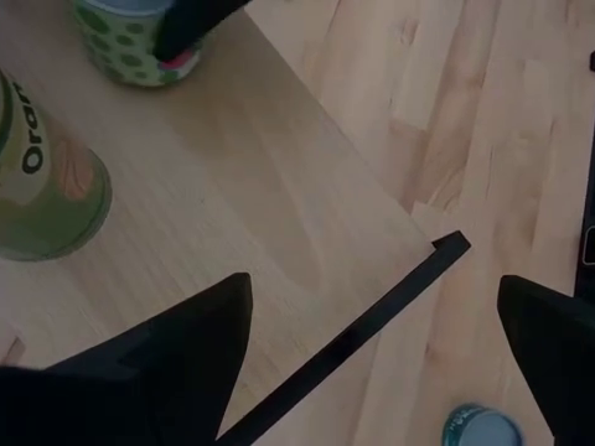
depth at the green-labelled can seen at (27, 179) ... 137 mm
Cam-frame TCP up/down to face the green-labelled can seen at (27, 179) ... up
